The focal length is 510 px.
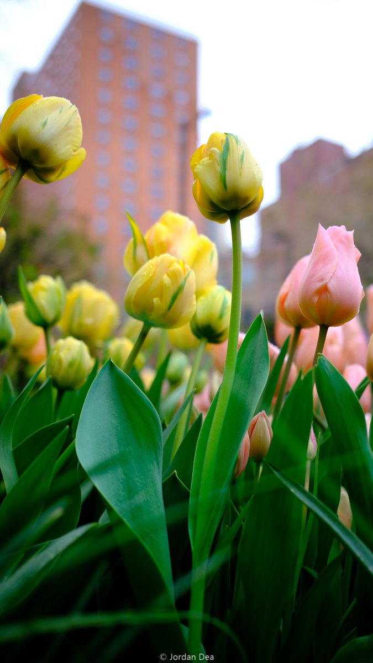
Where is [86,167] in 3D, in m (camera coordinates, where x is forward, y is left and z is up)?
(19.38, 3.77, 6.20)

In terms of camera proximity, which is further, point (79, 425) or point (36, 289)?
point (36, 289)

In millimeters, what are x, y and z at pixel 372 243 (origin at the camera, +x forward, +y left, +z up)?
(7395, -2678, 1268)

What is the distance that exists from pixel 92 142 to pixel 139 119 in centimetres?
222

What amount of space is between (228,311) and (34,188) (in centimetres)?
469

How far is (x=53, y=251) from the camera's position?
3.15m

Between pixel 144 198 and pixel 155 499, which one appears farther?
pixel 144 198

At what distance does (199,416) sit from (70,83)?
2115cm

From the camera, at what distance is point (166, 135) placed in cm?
2041

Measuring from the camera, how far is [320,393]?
219mm

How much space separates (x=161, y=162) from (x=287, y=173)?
787 centimetres

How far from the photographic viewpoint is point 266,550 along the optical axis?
20 centimetres

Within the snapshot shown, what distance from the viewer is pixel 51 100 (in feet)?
0.89

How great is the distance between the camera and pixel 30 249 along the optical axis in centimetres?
245

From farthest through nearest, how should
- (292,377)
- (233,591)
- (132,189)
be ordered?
(132,189)
(292,377)
(233,591)

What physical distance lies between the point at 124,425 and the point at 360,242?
799 cm

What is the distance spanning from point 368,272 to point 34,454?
23.5ft

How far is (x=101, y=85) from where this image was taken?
20.3 m

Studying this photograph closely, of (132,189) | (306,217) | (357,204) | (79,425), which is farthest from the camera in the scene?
(132,189)

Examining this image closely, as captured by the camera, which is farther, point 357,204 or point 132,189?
point 132,189

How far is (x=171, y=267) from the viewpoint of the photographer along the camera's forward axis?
313mm

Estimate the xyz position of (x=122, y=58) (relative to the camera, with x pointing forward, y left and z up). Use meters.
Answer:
(20.89, 2.58, 11.10)

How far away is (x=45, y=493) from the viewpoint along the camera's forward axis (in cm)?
21
